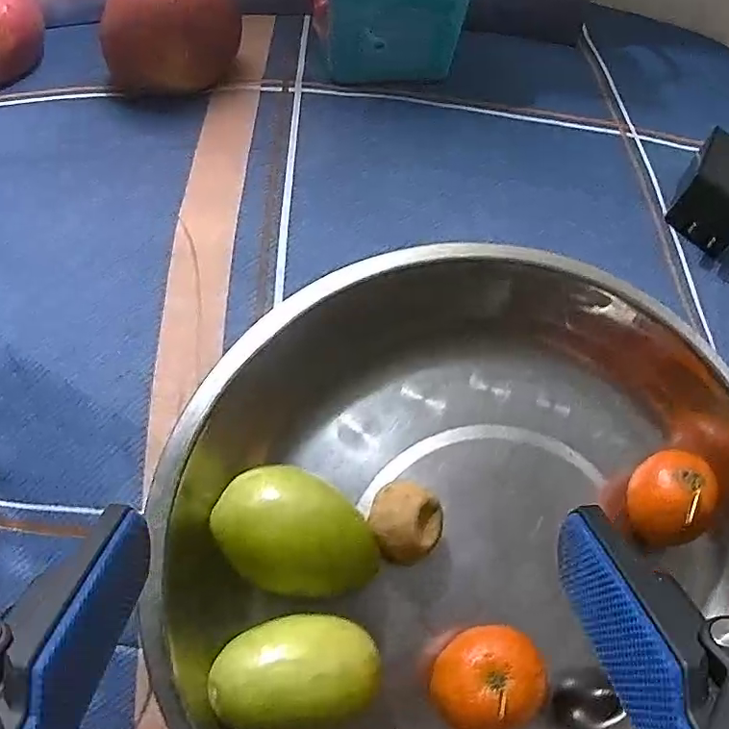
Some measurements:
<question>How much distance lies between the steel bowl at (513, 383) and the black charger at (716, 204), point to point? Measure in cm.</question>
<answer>15.1 cm</answer>
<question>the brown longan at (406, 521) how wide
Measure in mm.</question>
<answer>23 mm</answer>
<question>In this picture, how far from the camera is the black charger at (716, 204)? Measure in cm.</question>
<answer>25.0 cm</answer>
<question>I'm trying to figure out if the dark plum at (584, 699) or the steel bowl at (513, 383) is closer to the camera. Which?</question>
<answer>the dark plum</answer>
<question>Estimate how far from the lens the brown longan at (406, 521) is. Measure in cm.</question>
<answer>17.9 cm</answer>
